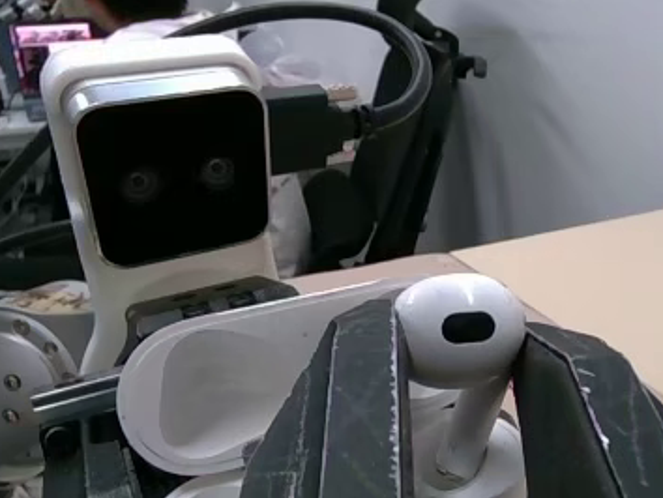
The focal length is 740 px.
Give me the range from the camera to the earbud near [456, 345]. (Unit: cm) Round it.
=> 9
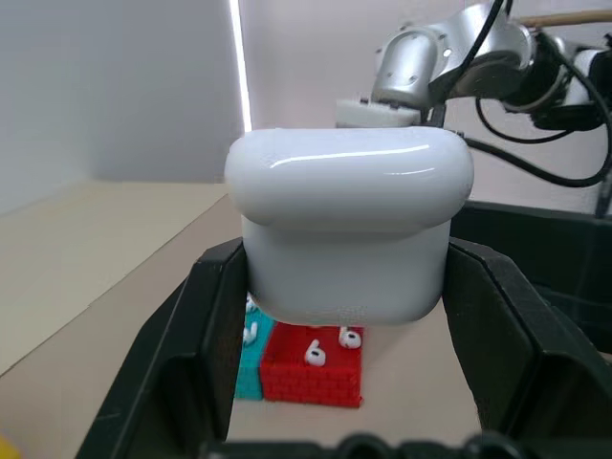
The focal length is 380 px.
Give me the range from the camera to the surface at [340, 399]. (Unit: cm) Round it.
=> 26
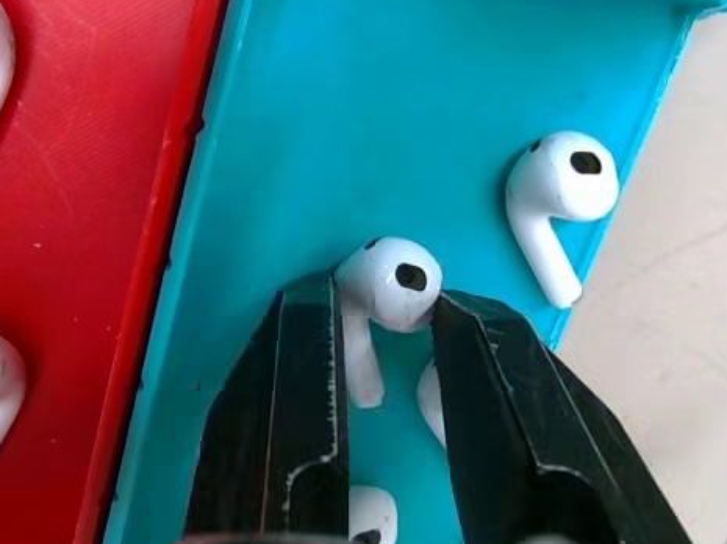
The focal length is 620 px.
Give me the range from the camera to the surface at [96, 543]. (Unit: cm) Round it.
=> 8
